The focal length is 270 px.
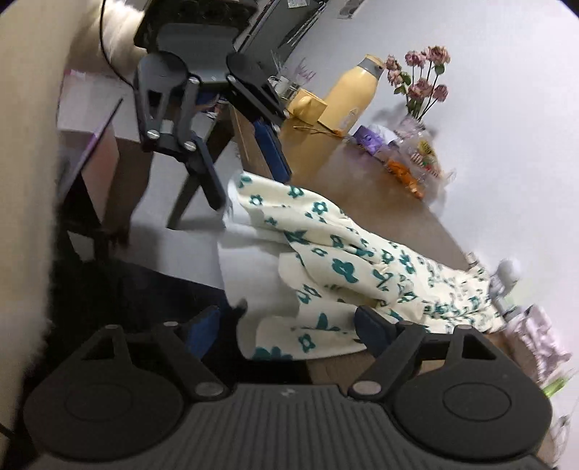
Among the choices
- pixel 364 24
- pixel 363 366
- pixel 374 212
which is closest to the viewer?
pixel 363 366

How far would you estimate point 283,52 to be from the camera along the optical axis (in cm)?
265.9

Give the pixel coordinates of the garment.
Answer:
(326, 286)

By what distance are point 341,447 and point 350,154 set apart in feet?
2.647

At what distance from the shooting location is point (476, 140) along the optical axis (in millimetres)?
828

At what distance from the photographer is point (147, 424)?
39 millimetres

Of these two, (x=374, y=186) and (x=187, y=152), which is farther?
(x=374, y=186)

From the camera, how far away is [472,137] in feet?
2.779

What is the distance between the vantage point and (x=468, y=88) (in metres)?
0.859

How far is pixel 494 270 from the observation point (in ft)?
2.342

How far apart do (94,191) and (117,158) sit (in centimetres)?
23.3

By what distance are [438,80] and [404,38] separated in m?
0.590

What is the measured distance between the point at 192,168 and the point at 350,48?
88.50 inches

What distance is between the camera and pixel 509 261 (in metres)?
0.632

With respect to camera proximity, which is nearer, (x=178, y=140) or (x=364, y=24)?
(x=178, y=140)

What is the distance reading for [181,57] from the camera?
0.164m

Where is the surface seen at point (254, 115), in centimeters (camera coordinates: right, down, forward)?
(-3.4, -12.1, 22.2)

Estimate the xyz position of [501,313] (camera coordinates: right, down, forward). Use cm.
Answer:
(62.7, 19.3, 61.5)
